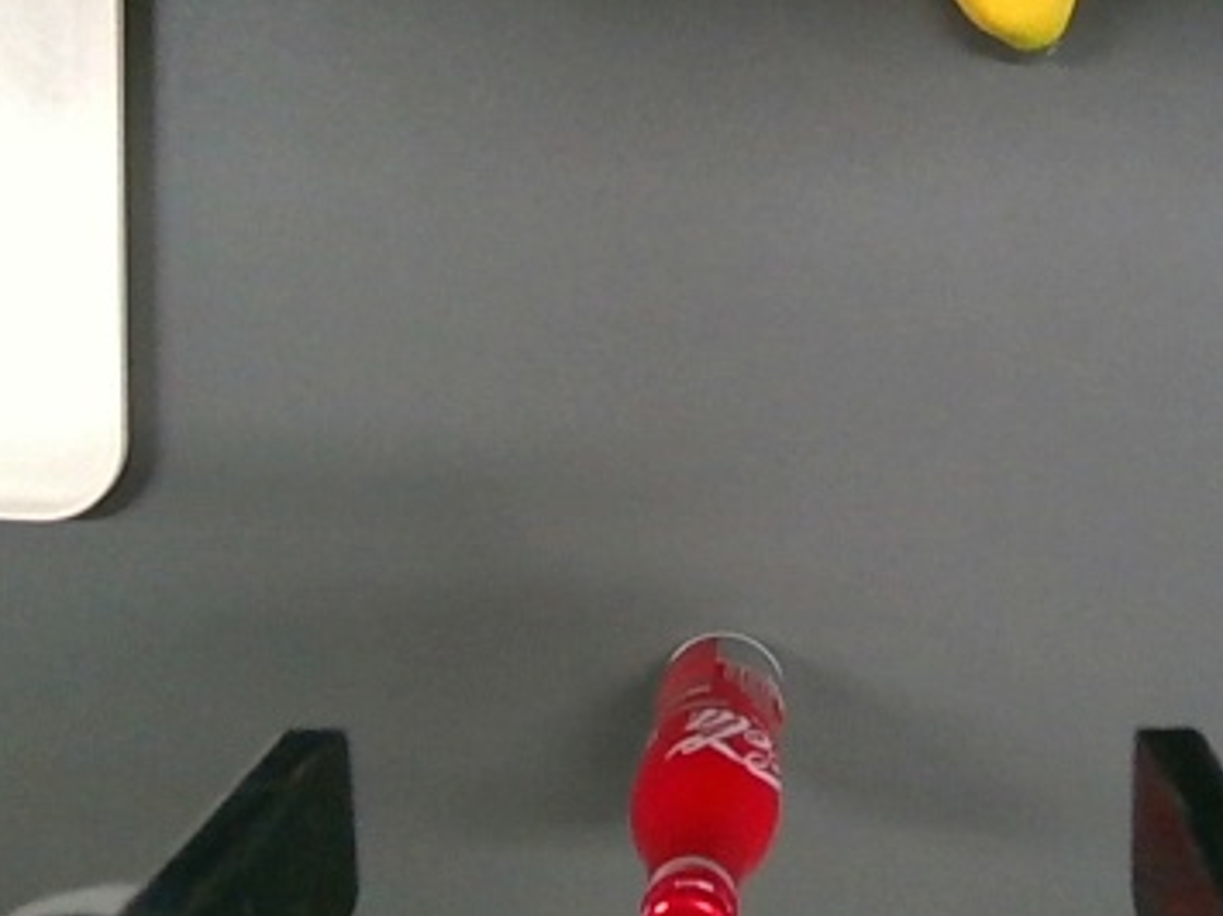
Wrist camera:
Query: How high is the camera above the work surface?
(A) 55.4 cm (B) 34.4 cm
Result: A
